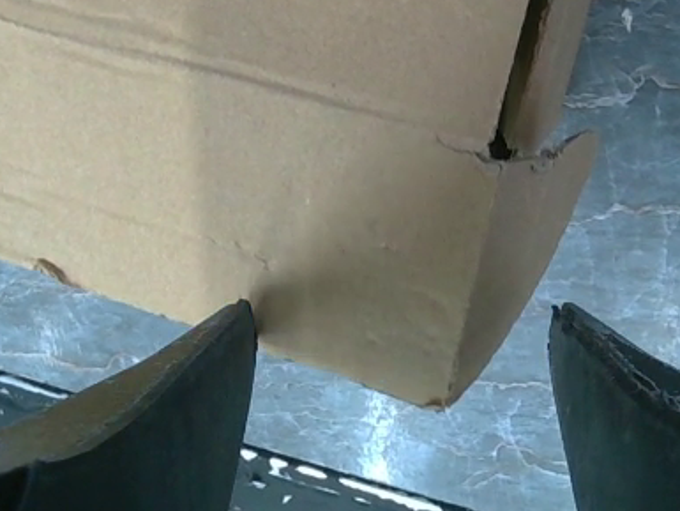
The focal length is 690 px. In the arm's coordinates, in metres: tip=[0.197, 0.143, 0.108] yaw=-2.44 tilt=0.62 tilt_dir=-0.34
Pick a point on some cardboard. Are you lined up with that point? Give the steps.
Cardboard: pixel (182, 66)
Where the gripper would land, going straight down: (399, 322)
Offset right in the image ≈ -0.041 m
Offset up in the image ≈ 0.054 m
Image right, in the arm's axes = (cos(yaw), sin(yaw)) = (cos(-2.44), sin(-2.44)) = (-0.764, -0.645)
Image up, in the arm's axes = (-sin(yaw), cos(yaw)) = (0.645, -0.764)
Move = offset right × image right + offset up × image up = -0.041 × (-0.764, -0.645) + 0.054 × (0.645, -0.764) = (0.066, -0.015) m
Goal = tip + move = (0.197, 0.143) + (0.066, -0.015) = (0.263, 0.128) m
Length of the move = √(0.066² + (-0.015)²) = 0.068 m
Lined up (within 0.02 m)? 0.068 ≥ 0.02, so no
